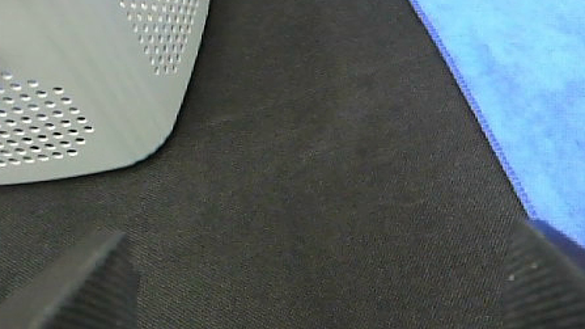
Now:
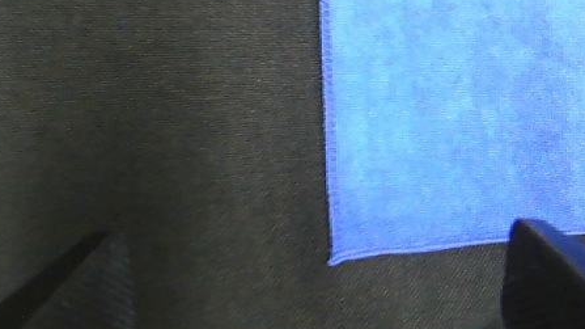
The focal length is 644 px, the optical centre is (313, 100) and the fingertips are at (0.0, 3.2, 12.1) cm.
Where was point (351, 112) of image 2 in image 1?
[533, 176]
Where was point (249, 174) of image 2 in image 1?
[470, 244]
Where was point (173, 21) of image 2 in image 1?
[378, 163]
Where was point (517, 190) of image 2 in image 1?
out of view
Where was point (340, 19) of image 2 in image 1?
[496, 120]
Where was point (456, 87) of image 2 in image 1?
out of view
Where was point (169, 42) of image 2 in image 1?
[380, 176]
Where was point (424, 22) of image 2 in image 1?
[565, 99]
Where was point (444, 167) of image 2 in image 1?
out of view
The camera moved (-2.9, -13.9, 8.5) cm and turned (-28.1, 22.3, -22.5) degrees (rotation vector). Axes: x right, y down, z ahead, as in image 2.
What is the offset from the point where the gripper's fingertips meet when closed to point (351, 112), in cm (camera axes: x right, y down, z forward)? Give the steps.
In image 1: (533, 176)
Lens distortion: small
Without the rotation = (533, 176) rotated by (28.1, -22.3, 22.5) degrees = (298, -113)
Disparity in y = -113 − 112 = -225 px
Pixels from centre = -113 − 100 = -213 px
Depth = (focal length × move down − pixels from centre × move ahead) / disparity = (644 × (-13.9) − (-213) × 8.5) / (-225) = (-8951.6 − (-1810.5)) / (-225) = -7141.1 / (-225) = 31.7 cm
Right of the camera = (x − centre x) × depth / focal length = (351 − 313) × 31.7 / 644 = 1.9 cm
Down from the camera = (y − centre y) × depth / focal length = (112 − 100) × 31.7 / 644 = 0.6 cm
From the fingertips = (right, down, depth) − fingertips = (1.9, 0.6, 31.7) − (0.0, 3.2, 12.1) = (1.9, -2.6, 19.6) cm
Between the fingers? no
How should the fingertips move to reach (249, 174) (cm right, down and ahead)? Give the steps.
In image 1: (470, 244)
Lens distortion: small
Without the rotation = (470, 244) rotated by (28.1, -22.3, 22.5) degrees = (214, -75)
Disparity in y = -75 − 174 = -249 px
Pixels from centre = -75 − 100 = -175 px
Depth = (focal length × move down − pixels from centre × move ahead) / disparity = (644 × (-13.9) − (-175) × 8.5) / (-249) = (-8951.6 − (-1487.5)) / (-249) = -7464.1 / (-249) = 30.0 cm
Right of the camera = (x − centre x) × depth / focal length = (249 − 313) × 30.0 / 644 = -3.0 cm
Down from the camera = (y − centre y) × depth / focal length = (174 − 100) × 30.0 / 644 = 3.4 cm
From the fingertips = (right, down, depth) − fingertips = (-3.0, 3.4, 30.0) − (0.0, 3.2, 12.1) = (-3.0, 0.2, 17.9) cm
Between the fingers? no
